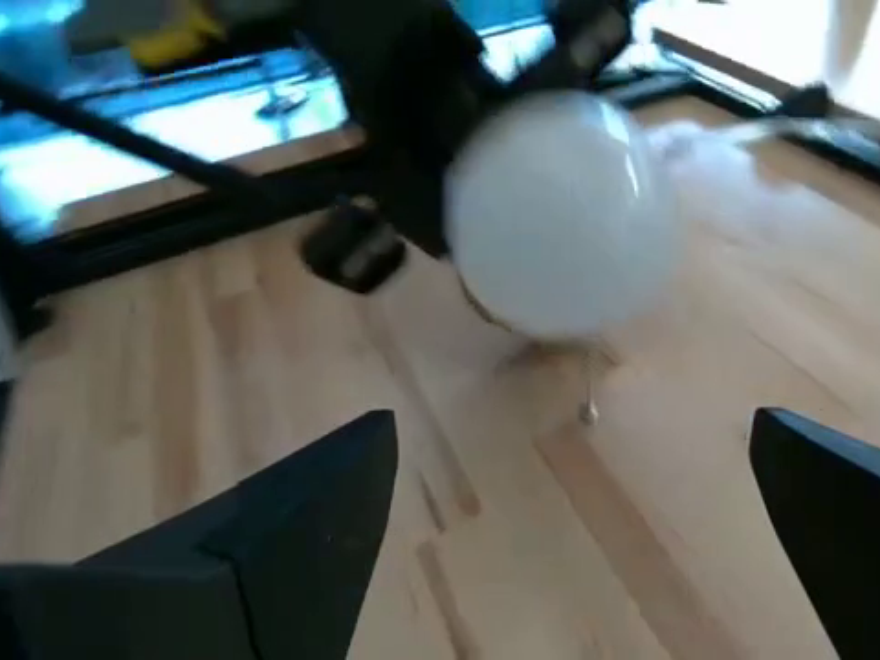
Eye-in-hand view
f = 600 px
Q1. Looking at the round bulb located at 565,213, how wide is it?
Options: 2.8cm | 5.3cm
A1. 5.3cm

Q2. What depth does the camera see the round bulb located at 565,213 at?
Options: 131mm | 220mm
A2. 131mm

